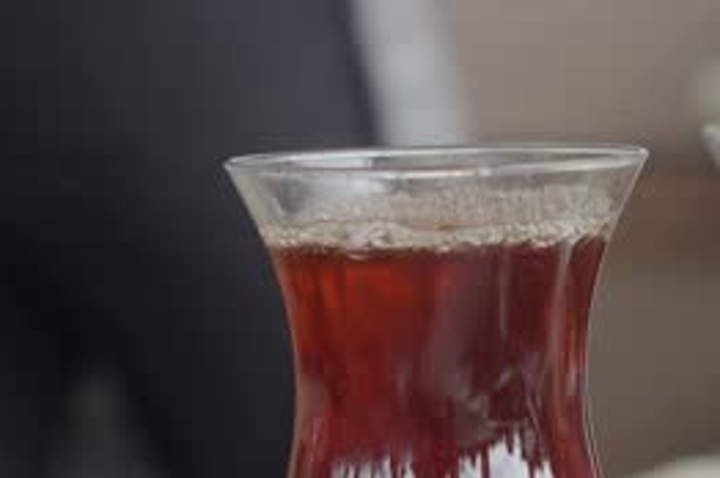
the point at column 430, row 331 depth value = 590 millimetres
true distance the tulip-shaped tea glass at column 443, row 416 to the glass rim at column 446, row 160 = 43 millimetres
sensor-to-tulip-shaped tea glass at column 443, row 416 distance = 592 millimetres
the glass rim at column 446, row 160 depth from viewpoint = 604 millimetres
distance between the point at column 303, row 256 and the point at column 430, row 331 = 26 millimetres
